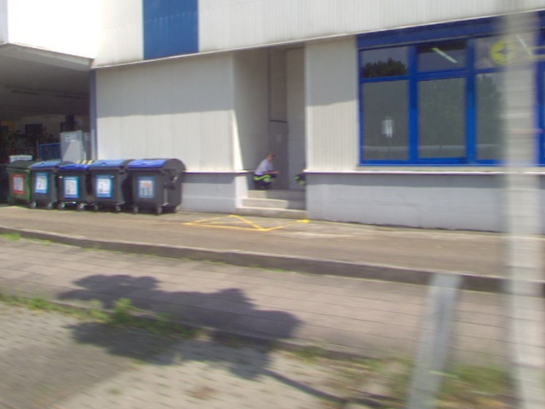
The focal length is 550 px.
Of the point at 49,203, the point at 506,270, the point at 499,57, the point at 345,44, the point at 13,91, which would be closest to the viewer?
the point at 506,270

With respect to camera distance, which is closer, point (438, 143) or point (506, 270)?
point (506, 270)

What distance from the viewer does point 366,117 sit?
40.8ft

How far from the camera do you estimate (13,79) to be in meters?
20.4

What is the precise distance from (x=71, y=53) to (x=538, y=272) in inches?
521

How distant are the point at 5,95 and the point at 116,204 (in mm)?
14821

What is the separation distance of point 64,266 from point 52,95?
19526 mm

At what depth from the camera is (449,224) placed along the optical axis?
11.6 metres

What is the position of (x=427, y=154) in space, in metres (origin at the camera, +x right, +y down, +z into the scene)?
(3.36, -1.05, 11.88)

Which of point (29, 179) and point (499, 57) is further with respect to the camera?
point (29, 179)

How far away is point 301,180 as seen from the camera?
1397 cm

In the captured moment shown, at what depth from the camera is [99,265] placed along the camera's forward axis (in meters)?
7.02

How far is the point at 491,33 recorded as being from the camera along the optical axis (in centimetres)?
1090

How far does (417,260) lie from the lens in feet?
26.2

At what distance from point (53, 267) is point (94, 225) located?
548 centimetres

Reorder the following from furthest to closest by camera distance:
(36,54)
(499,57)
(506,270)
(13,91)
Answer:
(13,91), (36,54), (499,57), (506,270)

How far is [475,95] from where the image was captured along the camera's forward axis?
11236mm

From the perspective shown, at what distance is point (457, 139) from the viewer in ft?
37.8

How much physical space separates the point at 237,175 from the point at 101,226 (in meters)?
3.83

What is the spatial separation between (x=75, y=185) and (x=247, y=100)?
5657mm

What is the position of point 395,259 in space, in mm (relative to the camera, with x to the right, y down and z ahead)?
(1781, 760, 8020)

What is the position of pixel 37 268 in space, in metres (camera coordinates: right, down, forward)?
(-3.00, 0.78, 6.95)

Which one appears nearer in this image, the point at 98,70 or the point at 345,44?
the point at 345,44
